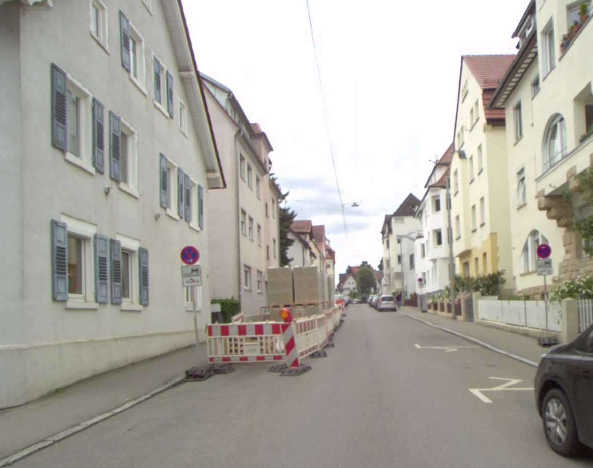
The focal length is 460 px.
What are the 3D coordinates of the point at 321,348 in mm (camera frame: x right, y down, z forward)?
(753, 3300, 12953)

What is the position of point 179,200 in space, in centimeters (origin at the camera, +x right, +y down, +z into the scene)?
(-363, -99, 1590)

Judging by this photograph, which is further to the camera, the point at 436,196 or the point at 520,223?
the point at 436,196

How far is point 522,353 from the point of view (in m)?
11.5

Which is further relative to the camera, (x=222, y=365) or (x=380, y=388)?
(x=222, y=365)

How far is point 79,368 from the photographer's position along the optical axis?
9629 millimetres

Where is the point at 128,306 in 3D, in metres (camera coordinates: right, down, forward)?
(-4.18, 1.91, 12.40)

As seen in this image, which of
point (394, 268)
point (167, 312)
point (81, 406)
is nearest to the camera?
point (81, 406)

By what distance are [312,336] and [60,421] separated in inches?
249

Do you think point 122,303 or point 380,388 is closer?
point 380,388

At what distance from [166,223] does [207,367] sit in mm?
5181

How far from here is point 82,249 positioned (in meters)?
10.7

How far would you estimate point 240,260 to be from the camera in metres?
22.8

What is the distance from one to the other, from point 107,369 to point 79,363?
0.79 m

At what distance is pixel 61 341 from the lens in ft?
30.8

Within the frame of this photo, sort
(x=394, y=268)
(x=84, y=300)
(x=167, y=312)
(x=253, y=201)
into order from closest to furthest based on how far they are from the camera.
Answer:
(x=84, y=300), (x=167, y=312), (x=253, y=201), (x=394, y=268)

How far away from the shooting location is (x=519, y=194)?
2087 cm

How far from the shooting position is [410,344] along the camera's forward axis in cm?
1507

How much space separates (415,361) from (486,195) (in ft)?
60.8

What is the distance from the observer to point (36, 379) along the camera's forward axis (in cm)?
844

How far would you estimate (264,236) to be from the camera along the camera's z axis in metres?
29.2

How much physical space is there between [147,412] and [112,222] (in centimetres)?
537

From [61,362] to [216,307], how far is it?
1066 centimetres
